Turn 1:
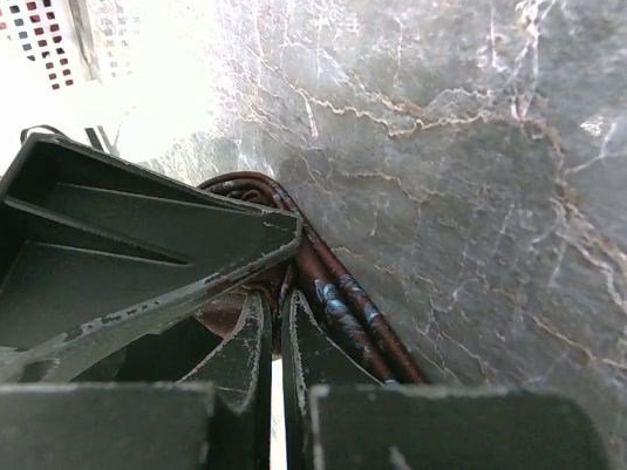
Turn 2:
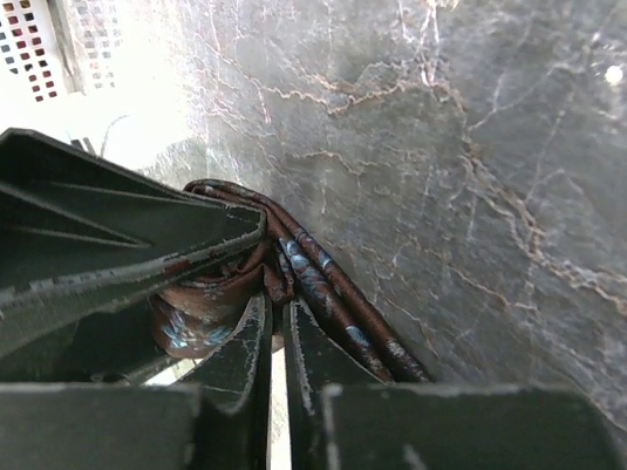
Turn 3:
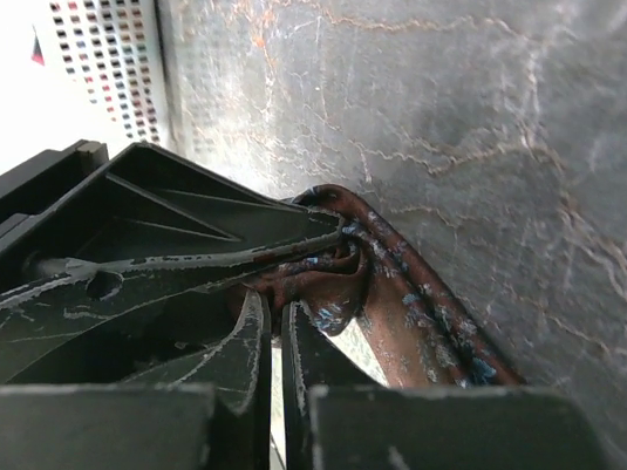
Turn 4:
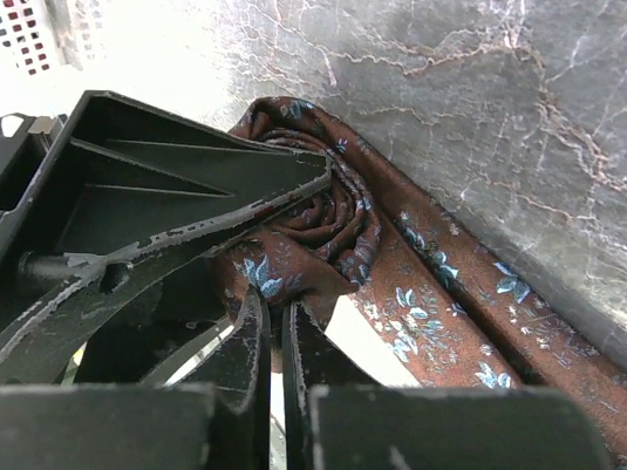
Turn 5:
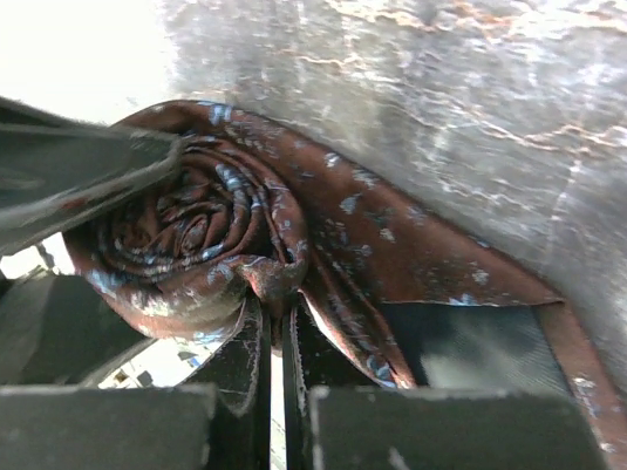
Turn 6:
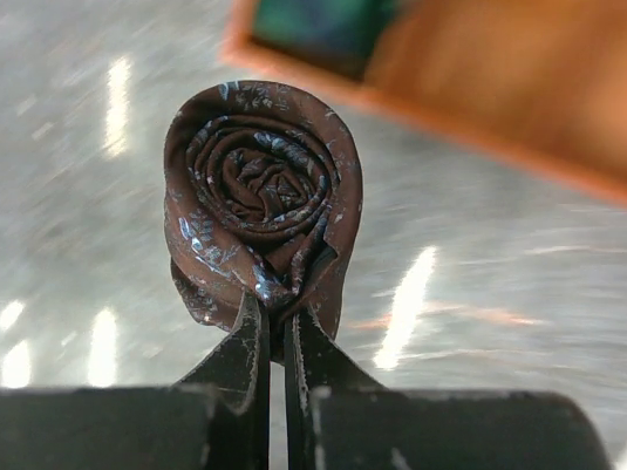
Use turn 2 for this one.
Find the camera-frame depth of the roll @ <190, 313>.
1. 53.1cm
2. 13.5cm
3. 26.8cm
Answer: 2
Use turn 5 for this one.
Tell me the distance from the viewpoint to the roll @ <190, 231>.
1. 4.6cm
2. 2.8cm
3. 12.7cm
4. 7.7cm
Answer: 3
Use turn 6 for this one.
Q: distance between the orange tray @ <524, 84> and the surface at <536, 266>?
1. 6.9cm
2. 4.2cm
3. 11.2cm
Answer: 3
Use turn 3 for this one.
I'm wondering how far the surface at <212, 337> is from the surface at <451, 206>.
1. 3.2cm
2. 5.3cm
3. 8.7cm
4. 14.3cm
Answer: 3
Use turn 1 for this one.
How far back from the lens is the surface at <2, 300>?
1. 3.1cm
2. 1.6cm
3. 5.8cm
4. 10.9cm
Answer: 4
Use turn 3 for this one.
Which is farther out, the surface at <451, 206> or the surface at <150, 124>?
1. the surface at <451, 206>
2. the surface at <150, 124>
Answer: 2
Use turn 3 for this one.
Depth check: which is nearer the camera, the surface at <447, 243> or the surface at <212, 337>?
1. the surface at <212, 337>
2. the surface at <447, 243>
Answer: 2
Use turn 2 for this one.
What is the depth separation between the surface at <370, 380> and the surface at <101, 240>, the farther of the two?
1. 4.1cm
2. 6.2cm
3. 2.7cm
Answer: 1
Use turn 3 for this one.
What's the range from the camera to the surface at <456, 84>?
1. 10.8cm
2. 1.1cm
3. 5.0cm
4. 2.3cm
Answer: 1
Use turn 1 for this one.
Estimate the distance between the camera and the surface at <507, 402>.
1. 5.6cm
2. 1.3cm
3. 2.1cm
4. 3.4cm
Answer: 4
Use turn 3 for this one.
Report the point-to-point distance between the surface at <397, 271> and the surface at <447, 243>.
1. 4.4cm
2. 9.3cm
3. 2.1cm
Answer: 3
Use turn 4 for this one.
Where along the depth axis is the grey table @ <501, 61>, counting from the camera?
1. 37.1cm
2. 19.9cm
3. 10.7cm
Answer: 3
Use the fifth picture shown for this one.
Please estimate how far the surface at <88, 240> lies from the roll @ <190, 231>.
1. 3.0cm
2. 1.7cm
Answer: 1
